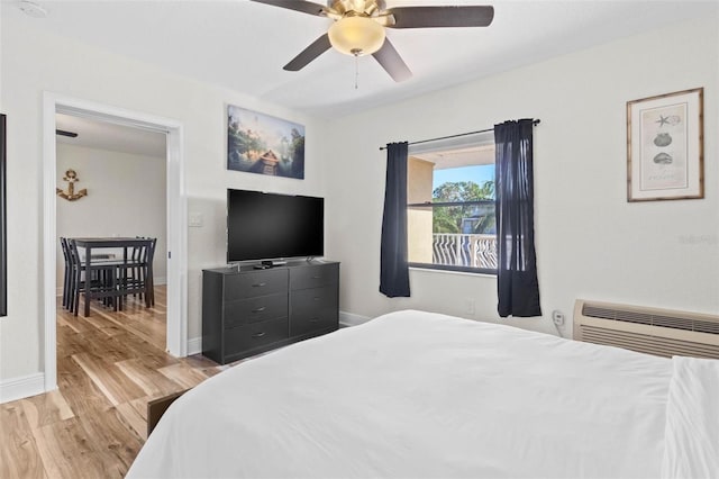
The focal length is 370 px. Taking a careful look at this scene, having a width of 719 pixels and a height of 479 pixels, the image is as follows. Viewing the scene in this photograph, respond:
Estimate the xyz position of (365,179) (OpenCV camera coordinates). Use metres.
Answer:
(0.07, -0.68, 4.18)

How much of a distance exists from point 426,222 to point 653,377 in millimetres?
2736

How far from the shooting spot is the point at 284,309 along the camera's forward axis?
11.8 ft

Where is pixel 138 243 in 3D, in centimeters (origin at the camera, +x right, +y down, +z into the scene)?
(-315, 6, 523)

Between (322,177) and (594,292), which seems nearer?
(594,292)

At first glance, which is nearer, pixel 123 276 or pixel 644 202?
pixel 644 202

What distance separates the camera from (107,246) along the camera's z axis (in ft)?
15.9

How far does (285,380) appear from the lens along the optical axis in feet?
3.90

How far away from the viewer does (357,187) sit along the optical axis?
167 inches

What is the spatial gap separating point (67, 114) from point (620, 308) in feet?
14.2

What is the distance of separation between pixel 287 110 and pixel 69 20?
202 centimetres

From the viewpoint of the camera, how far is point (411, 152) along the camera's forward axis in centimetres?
382

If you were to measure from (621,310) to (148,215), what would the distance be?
7673 mm

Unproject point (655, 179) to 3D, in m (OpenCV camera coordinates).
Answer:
(2.01, -0.41, 2.48)

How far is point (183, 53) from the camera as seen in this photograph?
2.86 meters

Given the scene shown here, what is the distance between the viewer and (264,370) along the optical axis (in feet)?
4.17

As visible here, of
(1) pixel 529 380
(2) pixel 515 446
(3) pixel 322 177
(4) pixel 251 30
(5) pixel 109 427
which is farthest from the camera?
(3) pixel 322 177

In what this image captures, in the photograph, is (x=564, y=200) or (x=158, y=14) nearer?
(x=158, y=14)

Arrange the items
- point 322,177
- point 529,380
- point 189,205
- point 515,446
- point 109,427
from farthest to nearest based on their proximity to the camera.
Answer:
1. point 322,177
2. point 189,205
3. point 109,427
4. point 529,380
5. point 515,446

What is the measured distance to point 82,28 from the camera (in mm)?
2541

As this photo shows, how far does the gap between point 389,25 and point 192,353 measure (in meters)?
3.09

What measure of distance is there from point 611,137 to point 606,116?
0.54 ft

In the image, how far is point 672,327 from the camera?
2.39 metres
